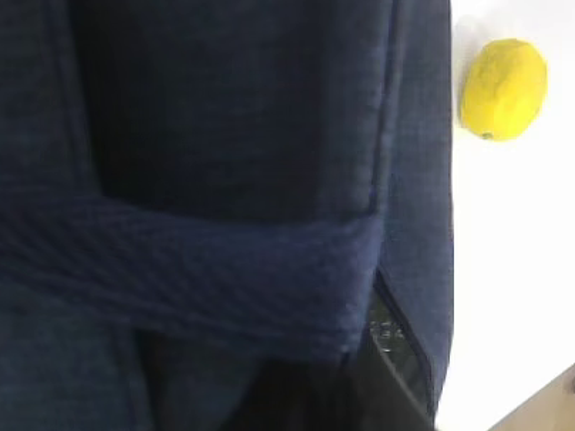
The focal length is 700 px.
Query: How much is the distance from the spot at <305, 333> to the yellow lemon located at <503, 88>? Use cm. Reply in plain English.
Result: 23.7 centimeters
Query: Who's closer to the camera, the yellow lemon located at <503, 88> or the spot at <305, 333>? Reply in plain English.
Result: The closer one is the spot at <305, 333>.
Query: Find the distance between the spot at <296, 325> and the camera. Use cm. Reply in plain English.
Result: That's 10.4 centimeters.
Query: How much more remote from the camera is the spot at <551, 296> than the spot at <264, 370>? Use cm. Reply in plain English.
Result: 27.5 centimeters, approximately.
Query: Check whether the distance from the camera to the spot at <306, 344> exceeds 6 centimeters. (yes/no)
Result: Yes
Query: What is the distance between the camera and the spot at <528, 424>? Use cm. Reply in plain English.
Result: Depth: 147.9 centimeters.
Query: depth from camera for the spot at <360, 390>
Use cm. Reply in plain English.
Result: 9.5 centimeters or so.
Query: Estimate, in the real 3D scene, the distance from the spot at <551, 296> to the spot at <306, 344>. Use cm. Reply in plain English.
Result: They're about 30.3 centimeters apart.
